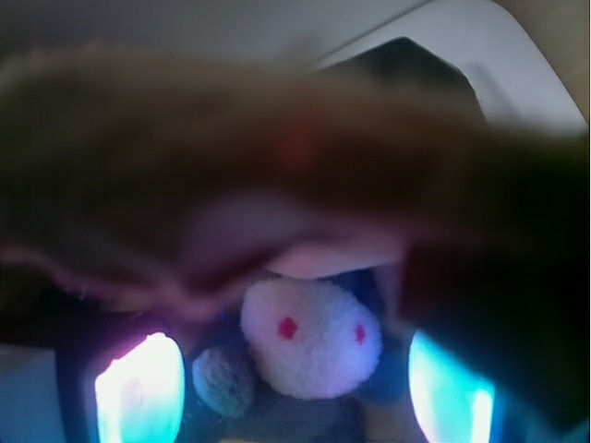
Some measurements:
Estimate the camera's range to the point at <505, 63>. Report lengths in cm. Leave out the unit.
11.4
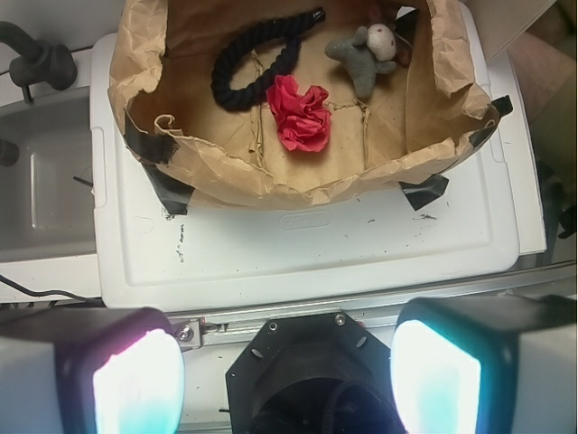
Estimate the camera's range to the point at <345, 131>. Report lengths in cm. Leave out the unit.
29.2
